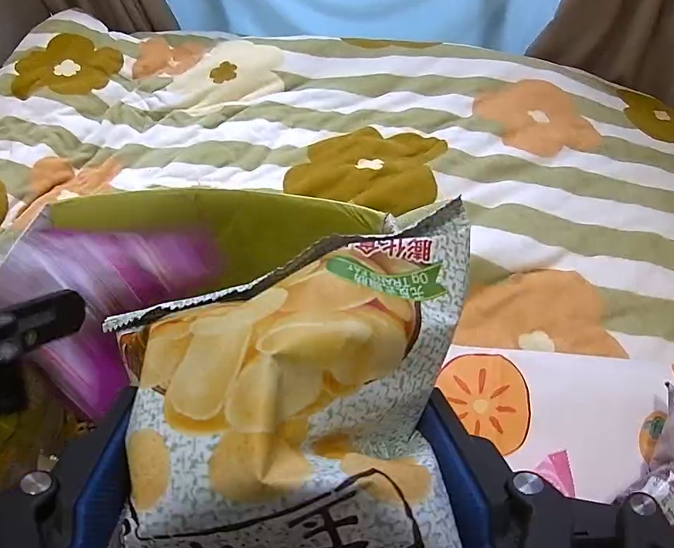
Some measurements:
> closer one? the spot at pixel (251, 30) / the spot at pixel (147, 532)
the spot at pixel (147, 532)
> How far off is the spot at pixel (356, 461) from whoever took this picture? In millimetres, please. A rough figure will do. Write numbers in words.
seventy-nine millimetres
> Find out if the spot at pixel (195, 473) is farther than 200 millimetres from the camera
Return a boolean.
false
